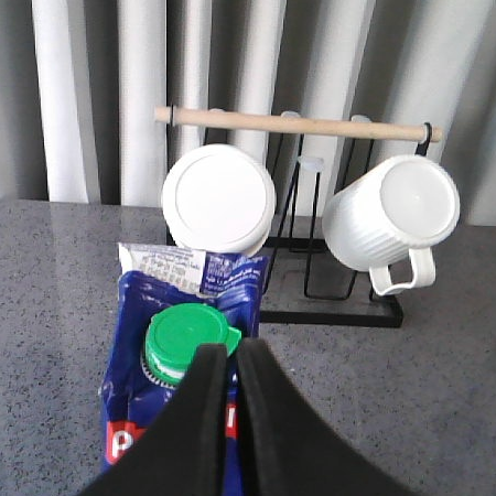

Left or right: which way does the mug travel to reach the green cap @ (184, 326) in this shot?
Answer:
left
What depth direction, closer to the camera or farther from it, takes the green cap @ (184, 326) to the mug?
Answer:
farther
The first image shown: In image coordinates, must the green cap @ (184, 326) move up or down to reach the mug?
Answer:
up
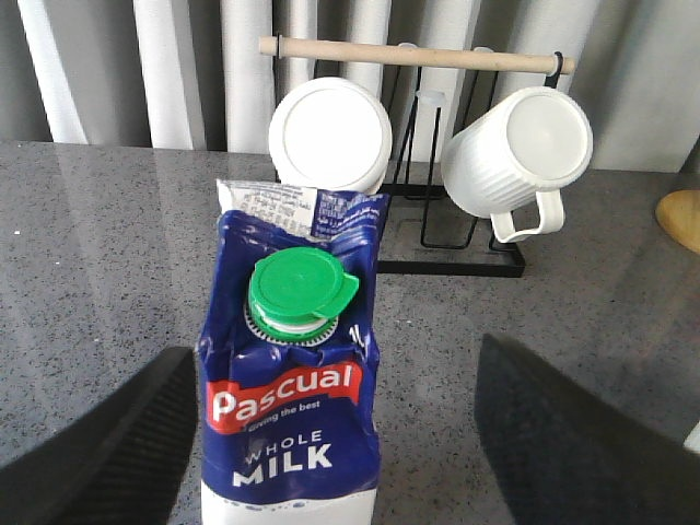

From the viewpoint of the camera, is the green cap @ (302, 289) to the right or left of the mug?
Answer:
left
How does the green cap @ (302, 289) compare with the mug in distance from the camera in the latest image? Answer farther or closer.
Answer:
closer
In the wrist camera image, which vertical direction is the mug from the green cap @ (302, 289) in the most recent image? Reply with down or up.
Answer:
up
